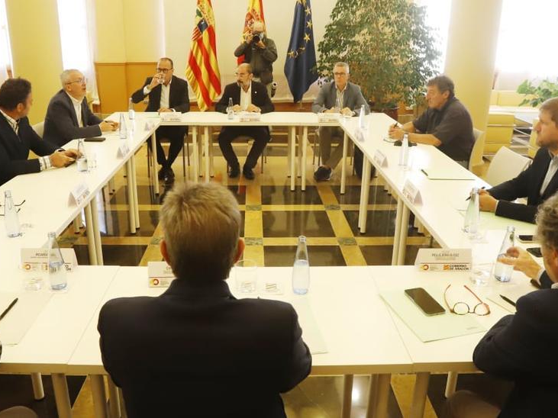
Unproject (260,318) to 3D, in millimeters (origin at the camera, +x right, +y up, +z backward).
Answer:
(-39, -227, -1129)

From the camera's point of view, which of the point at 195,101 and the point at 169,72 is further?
the point at 195,101

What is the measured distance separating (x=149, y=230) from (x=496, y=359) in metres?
3.48

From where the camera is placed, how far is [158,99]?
19.3ft

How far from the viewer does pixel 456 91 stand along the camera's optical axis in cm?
626

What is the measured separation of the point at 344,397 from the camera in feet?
6.95

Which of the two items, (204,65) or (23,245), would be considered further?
(204,65)

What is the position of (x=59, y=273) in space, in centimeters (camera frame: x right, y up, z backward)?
(-79, -23, -192)

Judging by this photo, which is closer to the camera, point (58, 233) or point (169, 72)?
point (58, 233)

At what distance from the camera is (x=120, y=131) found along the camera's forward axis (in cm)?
451

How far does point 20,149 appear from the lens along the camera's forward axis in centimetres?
351

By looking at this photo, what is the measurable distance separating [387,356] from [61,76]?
401cm

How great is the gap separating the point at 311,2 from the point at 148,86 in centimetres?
360

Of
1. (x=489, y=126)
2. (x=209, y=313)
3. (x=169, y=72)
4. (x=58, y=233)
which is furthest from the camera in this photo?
(x=489, y=126)

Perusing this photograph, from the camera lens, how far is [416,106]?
7289 millimetres

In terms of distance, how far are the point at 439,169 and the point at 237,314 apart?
2.75m

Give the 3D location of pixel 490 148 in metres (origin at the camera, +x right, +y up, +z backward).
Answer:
(2.70, 0.78, -7.17)

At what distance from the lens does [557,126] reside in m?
2.71

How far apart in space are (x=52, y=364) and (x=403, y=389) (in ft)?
5.42

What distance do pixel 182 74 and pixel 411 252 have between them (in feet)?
18.3

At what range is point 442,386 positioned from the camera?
102 inches

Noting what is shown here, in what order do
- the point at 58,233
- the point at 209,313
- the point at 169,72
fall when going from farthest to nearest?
the point at 169,72
the point at 58,233
the point at 209,313

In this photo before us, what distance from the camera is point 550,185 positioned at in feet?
9.18
